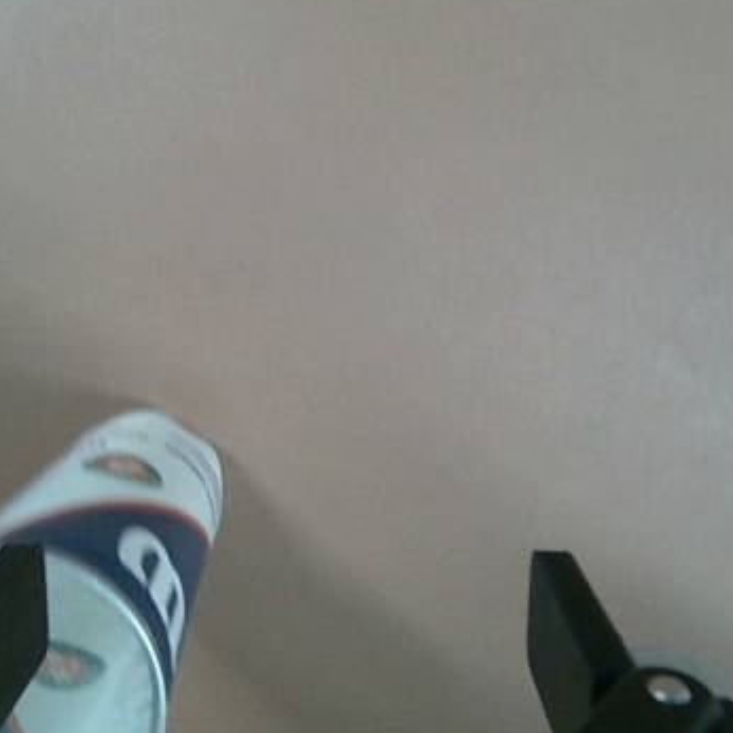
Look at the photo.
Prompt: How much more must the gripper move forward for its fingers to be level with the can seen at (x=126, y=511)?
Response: Approx. 0.084 m.

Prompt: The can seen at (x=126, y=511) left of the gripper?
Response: Yep

